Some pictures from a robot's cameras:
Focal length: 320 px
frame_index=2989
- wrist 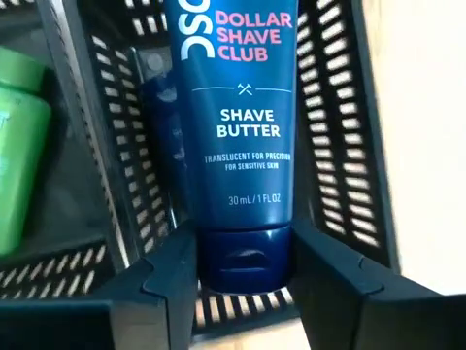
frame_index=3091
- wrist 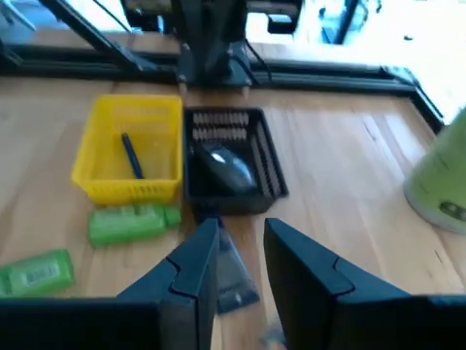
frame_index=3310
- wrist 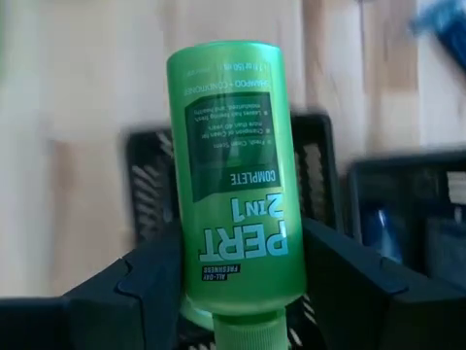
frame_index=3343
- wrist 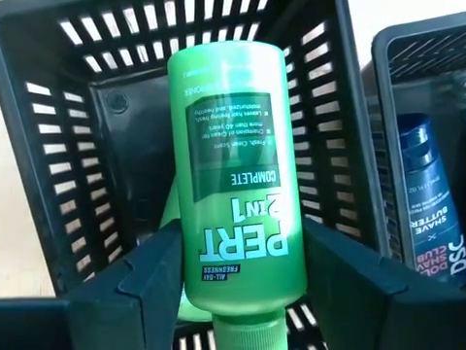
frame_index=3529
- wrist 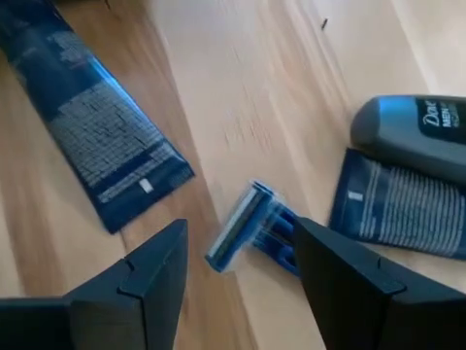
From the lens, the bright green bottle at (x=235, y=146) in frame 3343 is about 0.089 m away.
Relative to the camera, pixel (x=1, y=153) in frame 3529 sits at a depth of 0.132 m.
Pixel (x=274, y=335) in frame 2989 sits 0.195 m from the camera.
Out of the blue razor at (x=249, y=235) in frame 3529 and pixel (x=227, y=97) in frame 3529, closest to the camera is the blue razor at (x=249, y=235) in frame 3529.
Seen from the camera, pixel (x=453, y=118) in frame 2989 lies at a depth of 0.196 m.
